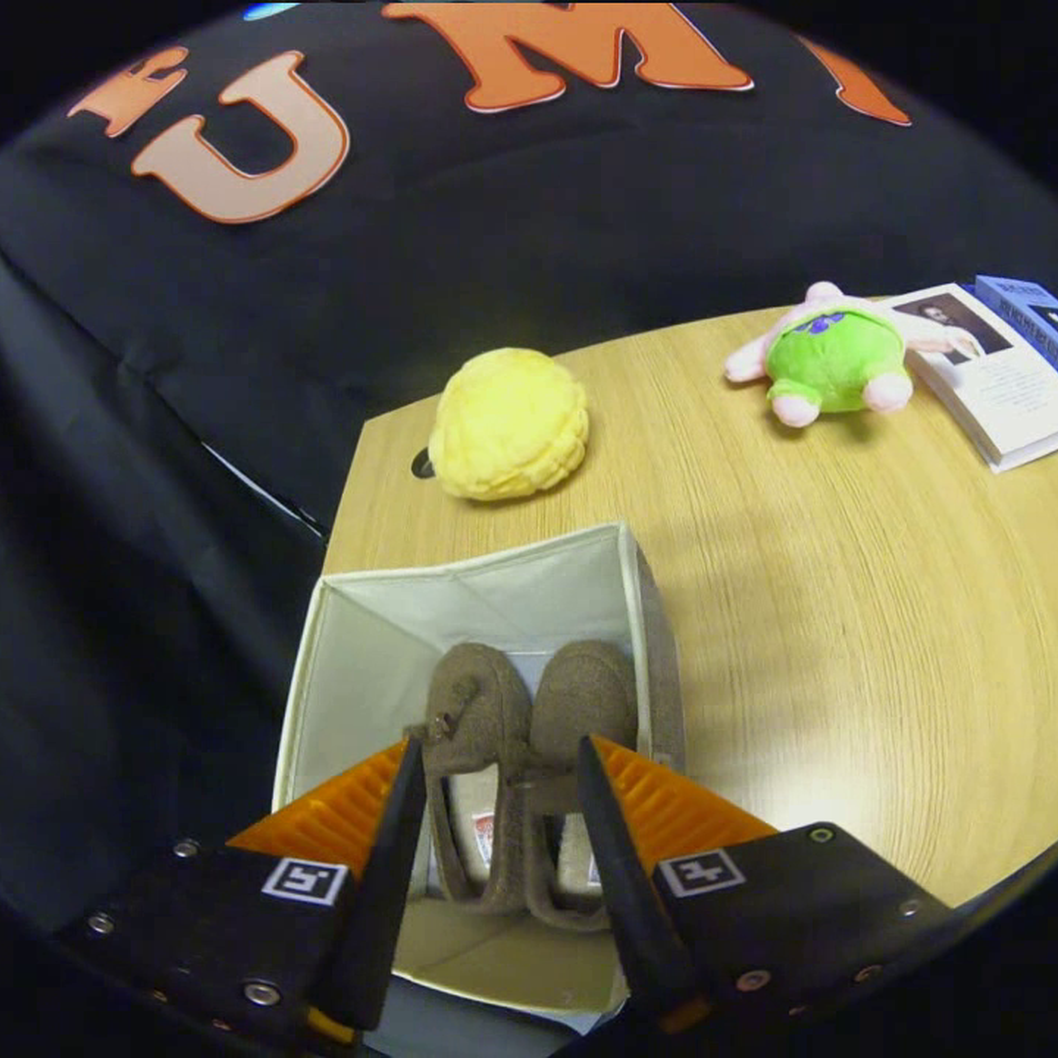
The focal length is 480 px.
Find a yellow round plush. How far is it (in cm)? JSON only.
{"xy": [513, 406], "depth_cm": 39.0}
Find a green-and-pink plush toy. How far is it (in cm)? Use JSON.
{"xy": [832, 350], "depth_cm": 28.5}
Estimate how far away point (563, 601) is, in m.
0.260
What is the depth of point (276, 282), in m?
0.541
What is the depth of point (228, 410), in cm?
72.9
